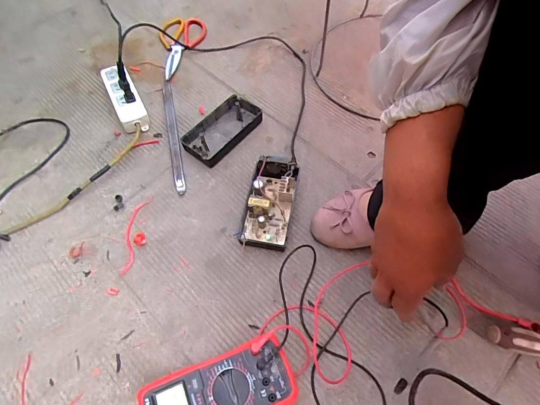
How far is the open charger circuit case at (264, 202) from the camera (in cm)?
58.1
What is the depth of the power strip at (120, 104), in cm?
71.0
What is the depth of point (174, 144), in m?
0.676
